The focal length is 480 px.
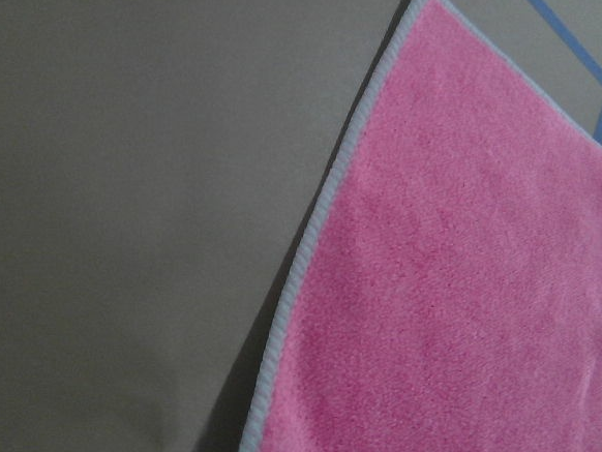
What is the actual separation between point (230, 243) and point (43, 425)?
0.085m

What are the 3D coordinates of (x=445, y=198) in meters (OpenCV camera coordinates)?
(0.070, -0.014, 0.233)

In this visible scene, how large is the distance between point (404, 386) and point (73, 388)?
13.2cm

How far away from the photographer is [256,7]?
0.200 m

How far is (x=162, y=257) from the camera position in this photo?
0.173 m

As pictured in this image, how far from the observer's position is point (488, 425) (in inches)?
9.03

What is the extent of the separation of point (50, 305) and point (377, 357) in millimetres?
128

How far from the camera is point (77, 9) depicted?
0.168 m

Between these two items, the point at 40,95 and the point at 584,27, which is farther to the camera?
the point at 584,27

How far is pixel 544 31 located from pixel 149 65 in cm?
23.5

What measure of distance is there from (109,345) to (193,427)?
43 millimetres

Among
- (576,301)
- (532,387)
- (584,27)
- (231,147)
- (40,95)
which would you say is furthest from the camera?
(584,27)

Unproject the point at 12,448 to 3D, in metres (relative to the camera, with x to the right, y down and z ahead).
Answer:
(-0.089, 0.068, 0.147)

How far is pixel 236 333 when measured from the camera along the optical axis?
183 millimetres

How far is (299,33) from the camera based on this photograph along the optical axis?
0.208 meters

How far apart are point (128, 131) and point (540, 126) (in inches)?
8.71

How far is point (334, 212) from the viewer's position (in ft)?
0.672

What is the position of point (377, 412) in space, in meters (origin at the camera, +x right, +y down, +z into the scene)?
(0.032, 0.079, 0.202)

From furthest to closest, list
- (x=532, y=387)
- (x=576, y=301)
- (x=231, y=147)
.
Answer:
(x=576, y=301) → (x=532, y=387) → (x=231, y=147)

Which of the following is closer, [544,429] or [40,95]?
[40,95]

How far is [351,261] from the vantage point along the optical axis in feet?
0.674

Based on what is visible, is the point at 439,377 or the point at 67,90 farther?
the point at 439,377

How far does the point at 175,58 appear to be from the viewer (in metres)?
0.182
